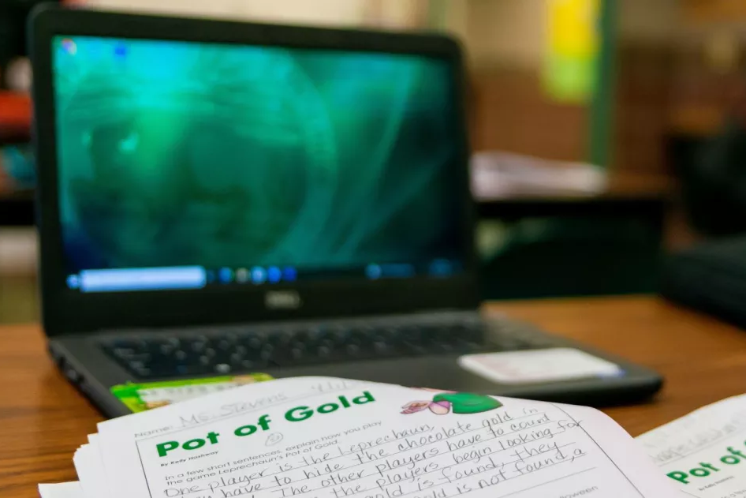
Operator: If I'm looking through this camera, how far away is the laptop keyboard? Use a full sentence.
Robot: The depth of the laptop keyboard is 96.8 cm.
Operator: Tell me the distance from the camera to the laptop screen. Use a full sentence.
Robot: From where the picture was taken, the laptop screen is about 102.7 cm away.
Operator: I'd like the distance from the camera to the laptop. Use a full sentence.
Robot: Looking through the camera, the laptop is about 103.1 cm away.
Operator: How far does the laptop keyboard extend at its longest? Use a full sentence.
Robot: The longest visible dimension of the laptop keyboard is 27.9 cm.
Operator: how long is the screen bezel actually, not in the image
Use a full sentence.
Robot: The span of the screen bezel along its longest direction is 28.7 cm.
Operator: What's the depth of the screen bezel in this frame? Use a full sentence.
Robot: Looking through the camera, the screen bezel is about 101.0 cm away.
